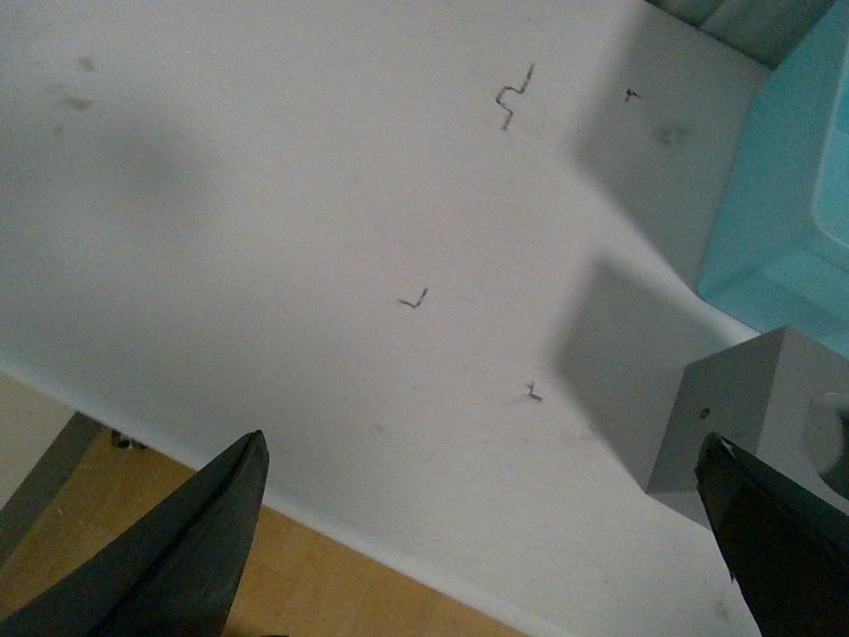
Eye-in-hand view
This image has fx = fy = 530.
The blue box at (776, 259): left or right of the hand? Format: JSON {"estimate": "right"}
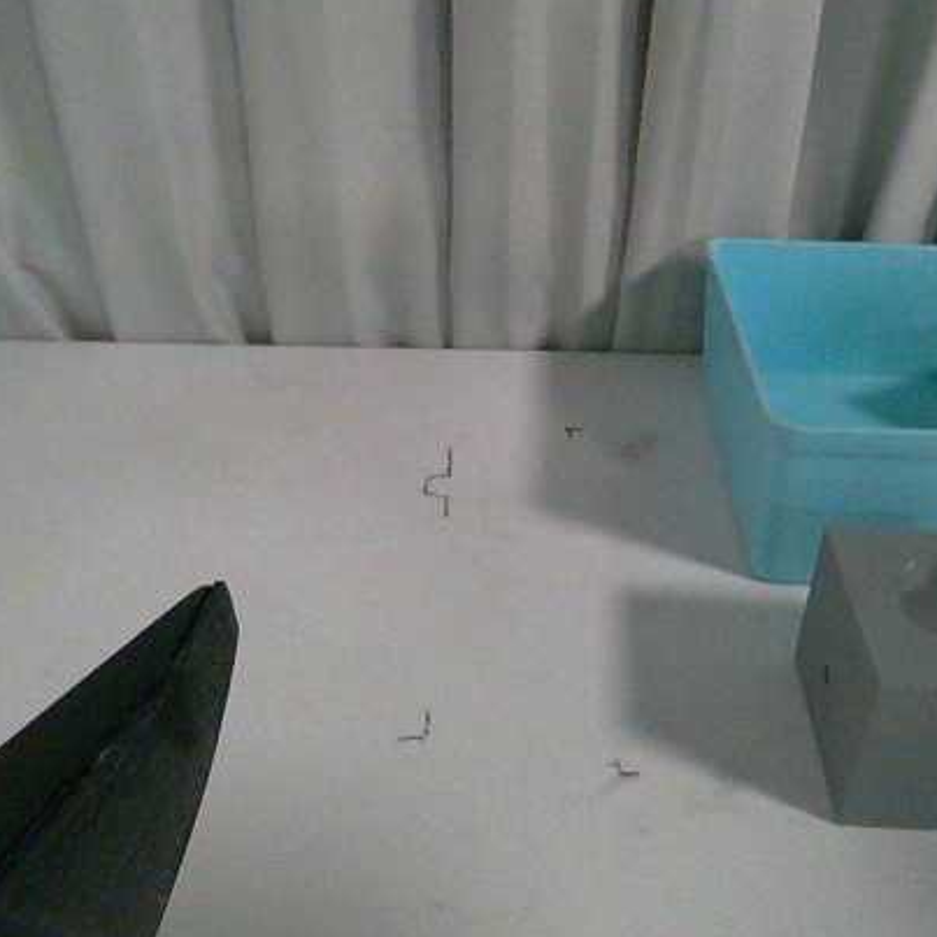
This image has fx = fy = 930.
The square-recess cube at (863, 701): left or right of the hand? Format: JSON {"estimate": "right"}
